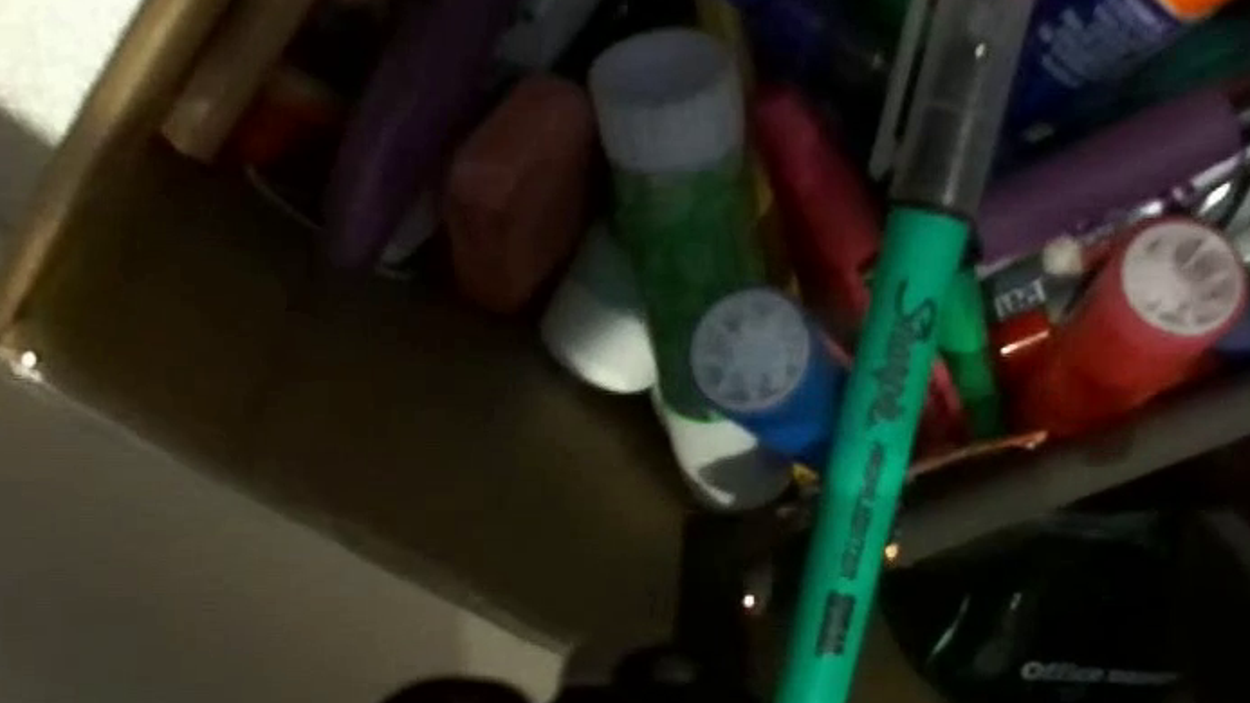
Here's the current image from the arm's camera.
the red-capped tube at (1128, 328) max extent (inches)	1.5
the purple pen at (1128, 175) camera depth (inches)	7.1
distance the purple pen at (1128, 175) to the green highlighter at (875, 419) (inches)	1.9
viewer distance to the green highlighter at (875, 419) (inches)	6.8
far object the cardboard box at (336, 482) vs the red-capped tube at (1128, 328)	red-capped tube
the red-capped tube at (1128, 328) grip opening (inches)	0.8
